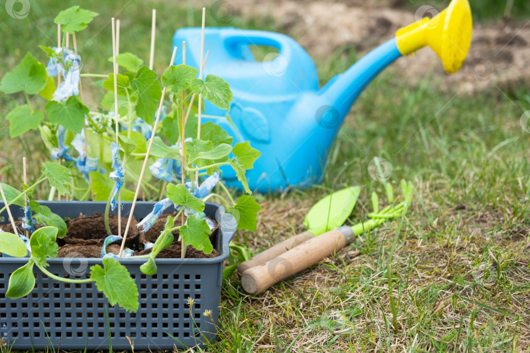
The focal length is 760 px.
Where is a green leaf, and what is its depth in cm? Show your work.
Location: (146, 94)
Edges: (145, 66), (149, 123)
Size in pixels = sqrt((149 - 145)^2 + (123 - 66)^2) = 57 px
Physical size: about 7.4 cm
Depth = focal length * physical size / size in pixels = 760 * 7.4 / 57 = 98.7 cm
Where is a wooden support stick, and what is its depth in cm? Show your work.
Location: (118, 123)
Edges: (114, 19), (120, 235)
Size in pixels = sqrt((120 - 114)^2 + (235 - 19)^2) = 216 px
Physical size: about 26.7 cm
Depth = focal length * physical size / size in pixels = 760 * 26.7 / 216 = 93.9 cm
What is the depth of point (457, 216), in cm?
117.7
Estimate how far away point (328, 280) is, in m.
1.07
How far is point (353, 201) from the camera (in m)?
1.24
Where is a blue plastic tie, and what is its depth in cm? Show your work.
Location: (116, 174)
Edges: (113, 210), (115, 142)
Size in pixels = sqrt((115 - 113)^2 + (210 - 142)^2) = 68 px
Physical size: about 8.2 cm
Depth = focal length * physical size / size in pixels = 760 * 8.2 / 68 = 91.6 cm
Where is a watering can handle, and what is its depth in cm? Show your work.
Location: (262, 41)
Edges: (225, 38), (298, 44)
Size in pixels = sqrt((298 - 225)^2 + (44 - 38)^2) = 73 px
Physical size: about 12.9 cm
Depth = focal length * physical size / size in pixels = 760 * 12.9 / 73 = 134.3 cm
